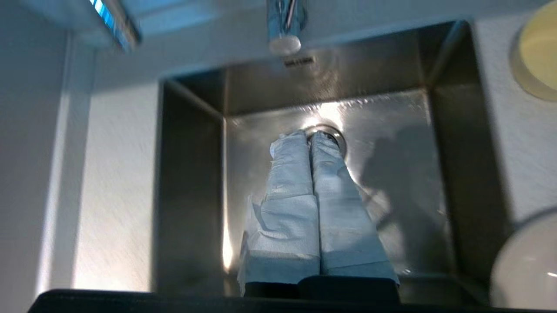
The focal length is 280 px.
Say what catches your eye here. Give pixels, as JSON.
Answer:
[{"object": "sink", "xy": [244, 109]}]

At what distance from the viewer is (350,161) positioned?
61.4 cm
